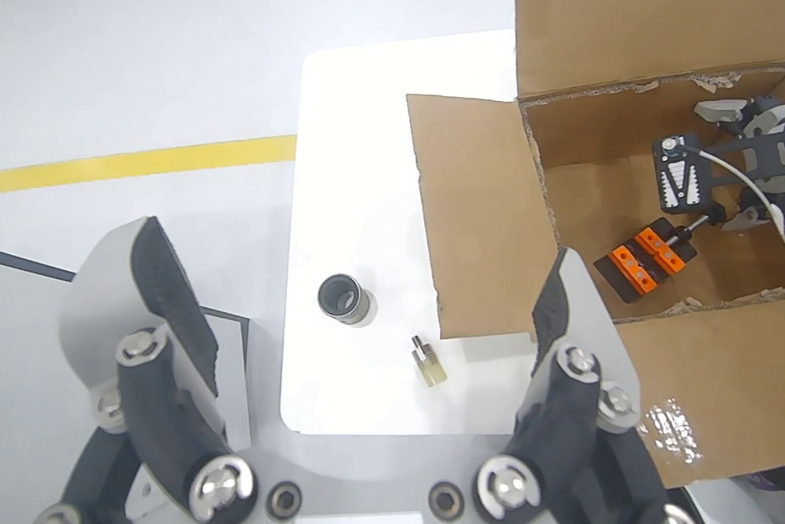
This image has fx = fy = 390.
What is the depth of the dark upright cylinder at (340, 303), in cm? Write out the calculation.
Real size: about 4.7 cm
Edge pixels: (330, 315), (358, 284)
Size in pixels = sqrt((358 - 330)^2 + (315 - 284)^2) = 42 px
Distance from the camera = focal length * real size / size in pixels = 390 * 4.7 / 42 = 43.6 cm
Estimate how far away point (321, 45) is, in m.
1.464
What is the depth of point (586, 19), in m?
0.353
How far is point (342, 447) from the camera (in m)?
1.005
